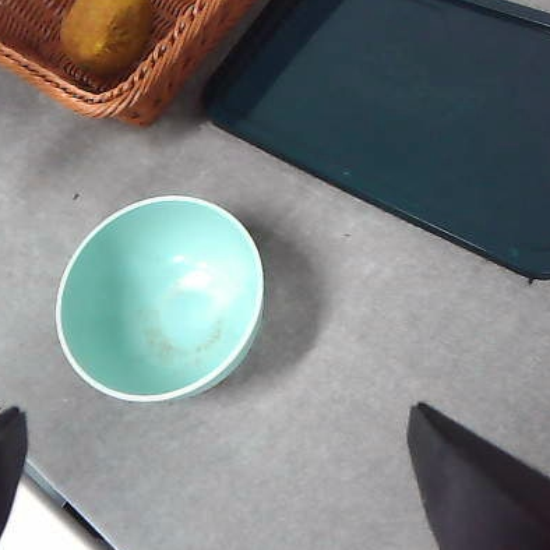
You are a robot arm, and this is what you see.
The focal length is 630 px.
**Question:** Compared with the jaws, is the plate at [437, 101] on the left or the right?
**Answer:** right

**Question:** depth from camera for the basket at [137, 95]
**Answer:** 40.0 cm

**Question:** to point at the golden fruit how must the gripper move in left right and up down
**Answer:** left by 8.0 cm; up by 7.5 cm

**Question:** how far up or down should you move the gripper, in its own frame, to line up on the plate?
**Answer:** up by 3.0 cm

**Question:** need to line up on the basket, how much each way
**Answer:** left by 5.1 cm; up by 3.3 cm

**Question:** Teleop check — nudging the hand 30 cm forward, would it still be short of the golden fruit?
**Answer:** yes

**Question:** Ignoring left-right and up-down, how far ahead of the fingers along the gripper's pointing direction is the plate?
**Answer:** 30.8 cm

**Question:** if the hand moves 17 cm straight ahead, does it still fall short of the teal-green bowl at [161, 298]
**Answer:** yes

